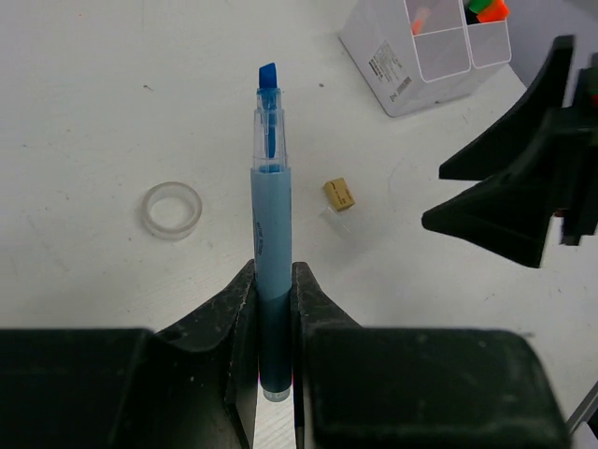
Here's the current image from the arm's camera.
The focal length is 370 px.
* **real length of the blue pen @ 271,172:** 9.9 cm
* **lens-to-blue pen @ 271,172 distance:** 9.7 cm
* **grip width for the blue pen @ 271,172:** 1.0 cm
